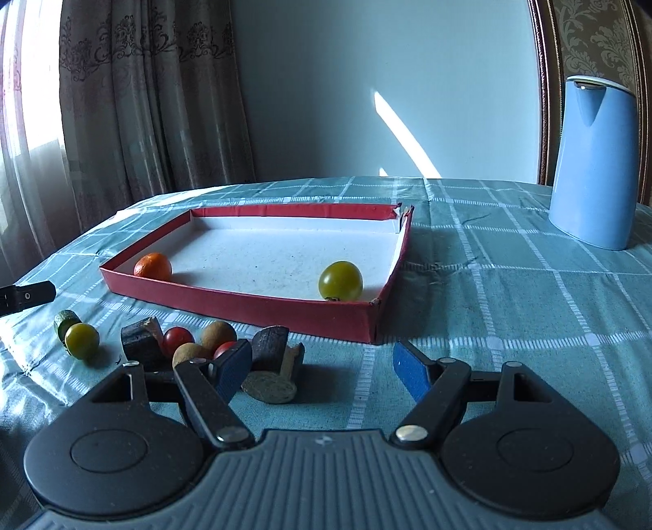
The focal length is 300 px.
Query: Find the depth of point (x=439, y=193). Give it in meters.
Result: 0.488
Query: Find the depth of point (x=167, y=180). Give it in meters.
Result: 1.028
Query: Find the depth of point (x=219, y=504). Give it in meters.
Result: 0.036
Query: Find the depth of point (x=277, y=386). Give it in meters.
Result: 0.160
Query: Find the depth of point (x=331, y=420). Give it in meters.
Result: 0.155
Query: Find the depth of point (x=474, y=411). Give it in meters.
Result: 0.129
